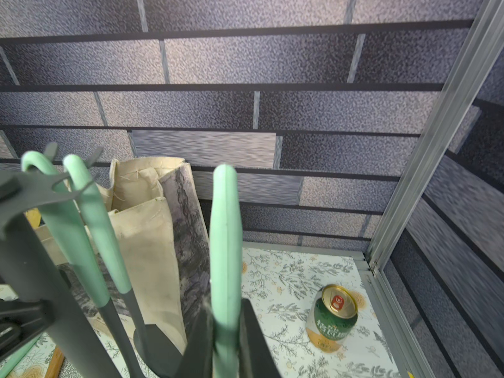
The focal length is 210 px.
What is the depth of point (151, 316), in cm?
35.5
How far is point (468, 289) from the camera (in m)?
0.344
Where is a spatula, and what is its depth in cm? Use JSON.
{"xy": [225, 241], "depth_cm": 7.6}
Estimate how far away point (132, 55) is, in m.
0.425
